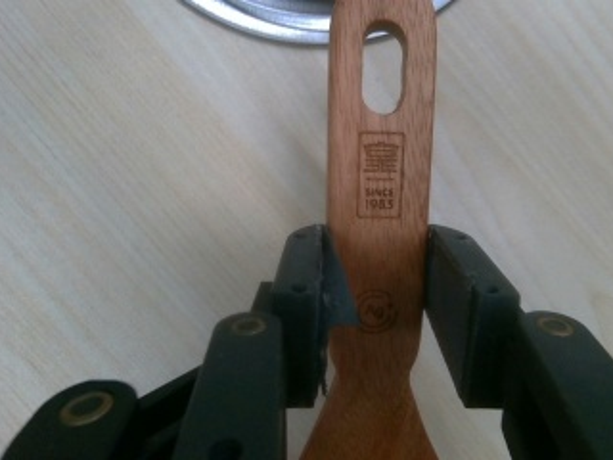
Let me know whether the point at (424,357) is farther from the camera than 0.3 m.
no

Is it the point at (196,48) or the wooden spatula at pixel (382,192) that's farther from the camera? Reply in plain English.
The point at (196,48) is deeper.

How far from the point at (424,357) is the wooden spatula at pixel (382,192)? Reply in plain English.
Estimated: 0.079 m.

what is distance of the point at (512,163) to the camera
Reply in plain English.
It's about 0.144 m away.

camera to the point at (359,332) distance pls
Reply in plain English.
That's 0.092 m.

What's the distance from my viewpoint to the point at (307,317)? Reply in plain English.
0.073 m, roughly.

camera distance: the point at (351,275) less than the point at (171,311)?
yes

